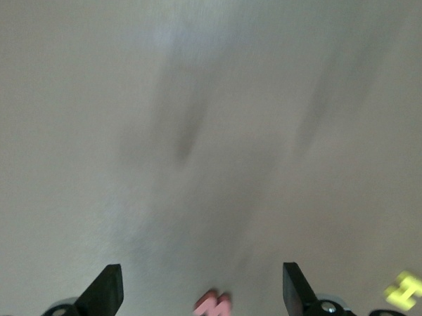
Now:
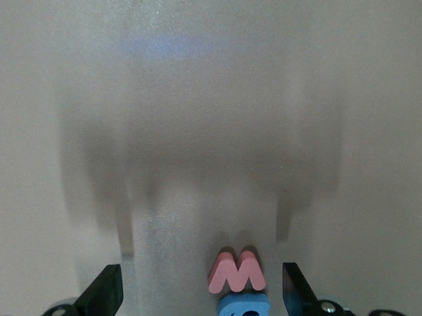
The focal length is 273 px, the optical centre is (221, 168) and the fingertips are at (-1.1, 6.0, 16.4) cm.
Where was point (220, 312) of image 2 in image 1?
out of view
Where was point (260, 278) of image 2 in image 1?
[227, 315]
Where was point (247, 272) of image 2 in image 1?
[220, 309]
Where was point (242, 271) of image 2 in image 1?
[218, 307]
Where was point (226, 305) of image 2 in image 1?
out of view
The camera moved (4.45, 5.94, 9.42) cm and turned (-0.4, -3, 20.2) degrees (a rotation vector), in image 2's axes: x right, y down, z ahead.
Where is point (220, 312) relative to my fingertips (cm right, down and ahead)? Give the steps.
Same point in image 1: out of view, so can't triangulate
Estimated depth ≈ 17.3 cm
Right of the camera = (x - centre x) · depth / focal length = (220 - 221) · 17.3 / 273 = -0.1 cm
Down from the camera = (y - centre y) · depth / focal length = (312 - 168) · 17.3 / 273 = 9.1 cm
Offset = (right, down, depth) - fingertips = (-0.1, 9.1, 17.3) - (-1.1, 6.0, 16.4) = (1.0, 3.1, 0.9) cm
Would closing now pinch that exact spot? no
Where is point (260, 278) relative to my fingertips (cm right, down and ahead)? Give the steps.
Same point in image 1: (227, 315)
Lens distortion: small
With the camera's turn undone = (227, 315) rotated by (0.4, 3, -20.2) degrees = (291, 300)
Disparity in x = 291 - 260 = 31 px
Pixels from centre = 291 - 221 = 70 px
Depth = (focal length · move right - pixels from centre · move ahead) / disparity = (273 · 4.45 - 70 · 9.42) / 31 = (1214.85 - 659.4) / 31 = 555.45 / 31 = 17.9 cm
Right of the camera = (x - centre x) · depth / focal length = (260 - 221) · 17.9 / 273 = 2.6 cm
Down from the camera = (y - centre y) · depth / focal length = (278 - 168) · 17.9 / 273 = 7.2 cm
Offset = (right, down, depth) - fingertips = (2.6, 7.2, 17.9) - (-1.1, 6.0, 16.4) = (3.7, 1.2, 1.5) cm
Would closing now pinch that exact spot? maybe
